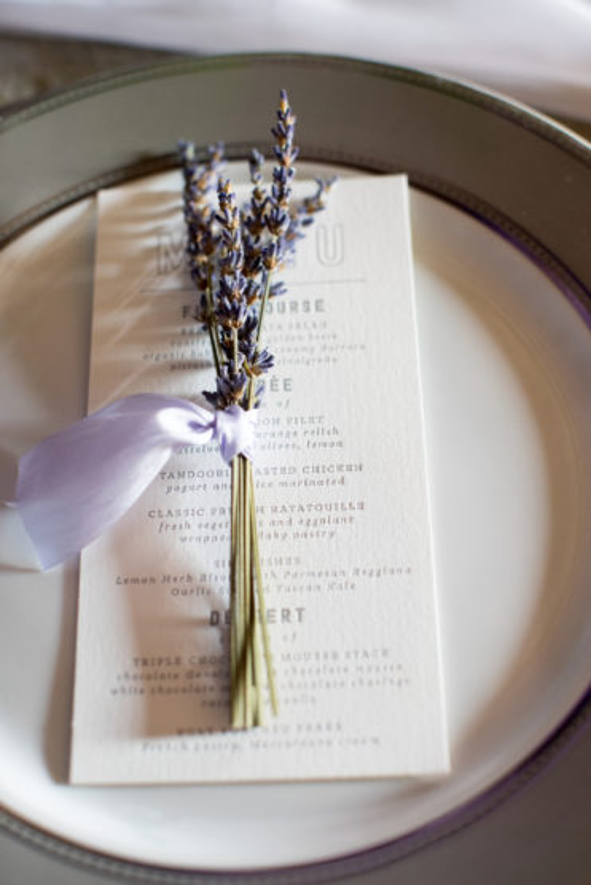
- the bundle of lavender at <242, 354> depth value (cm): 38.7
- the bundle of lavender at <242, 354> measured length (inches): 8.0
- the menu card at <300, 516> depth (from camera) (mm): 385
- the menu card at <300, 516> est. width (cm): 10.2
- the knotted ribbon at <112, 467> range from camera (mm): 377
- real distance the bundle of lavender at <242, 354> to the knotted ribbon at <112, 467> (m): 0.055
